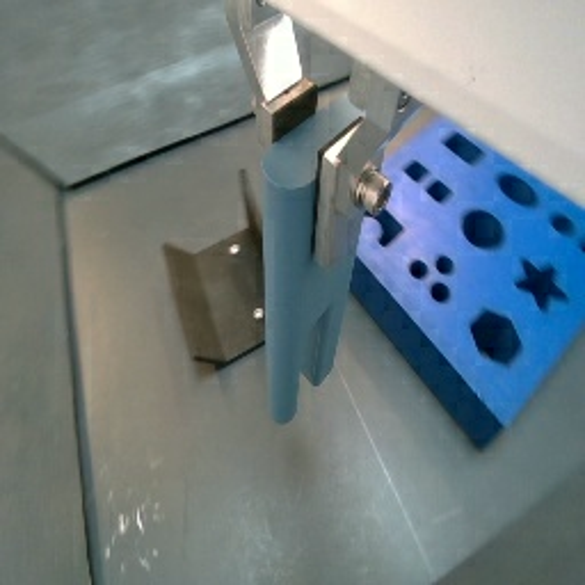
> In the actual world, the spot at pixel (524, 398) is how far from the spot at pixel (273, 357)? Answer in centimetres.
22.7
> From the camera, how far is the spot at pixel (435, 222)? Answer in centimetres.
37.5
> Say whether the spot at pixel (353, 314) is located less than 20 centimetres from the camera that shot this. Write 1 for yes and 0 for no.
0
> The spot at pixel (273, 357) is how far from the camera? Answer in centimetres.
18.8
